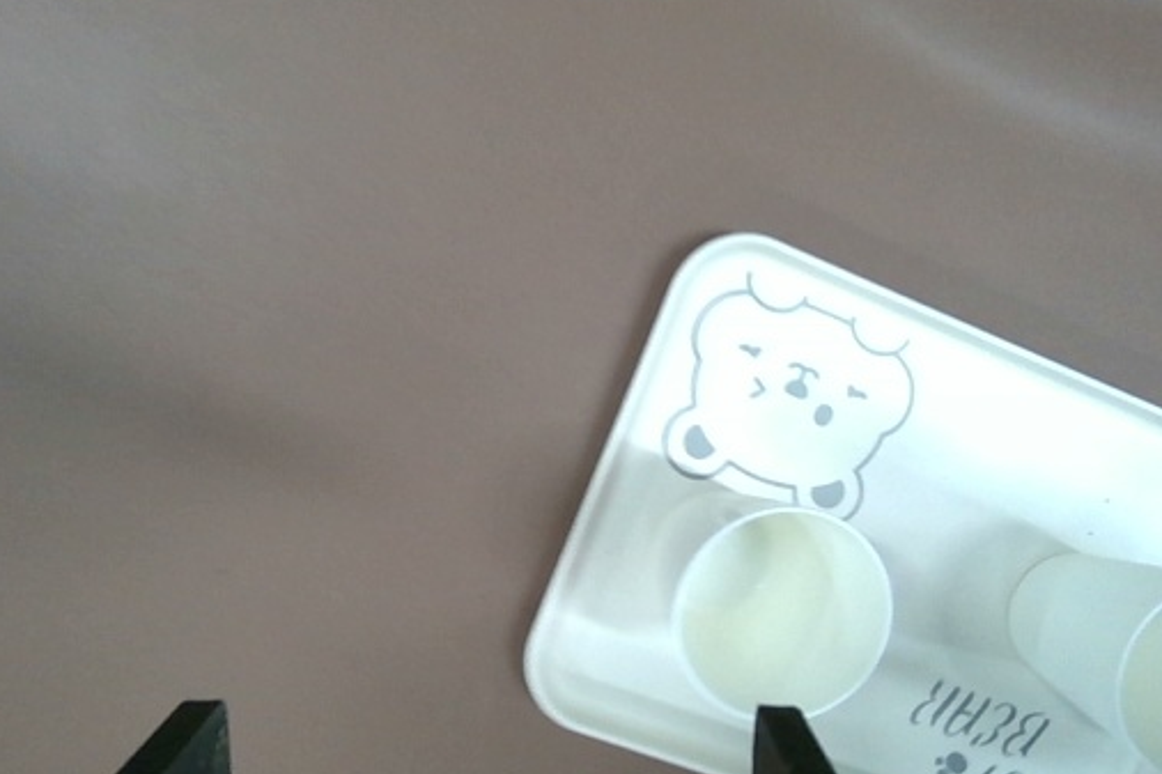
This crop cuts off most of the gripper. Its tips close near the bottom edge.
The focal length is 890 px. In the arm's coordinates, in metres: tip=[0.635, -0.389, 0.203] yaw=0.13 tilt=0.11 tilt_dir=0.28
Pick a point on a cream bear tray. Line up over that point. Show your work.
Cream bear tray: pixel (798, 384)
Going straight down, the gripper lands at: (468, 529)
Offset right in the image ~ 0.141 m
Offset up in the image ~ 0.058 m
Image right, in the arm's axes = (cos(yaw), sin(yaw)) = (cos(0.13), sin(0.13)) = (0.992, 0.130)
Image up, in the arm's axes = (-sin(yaw), cos(yaw)) = (-0.130, 0.992)
Move = offset right * image right + offset up * image up = 0.141 * (0.992, 0.130) + 0.058 * (-0.130, 0.992) = (0.132, 0.076) m
Goal = tip + move = (0.635, -0.389) + (0.132, 0.076) = (0.767, -0.313) m
Distance to move = sqrt(0.132**2 + 0.076**2) = 0.152 m
Lined up before moving (within 0.02 m)? 0.152 >= 0.02, so no
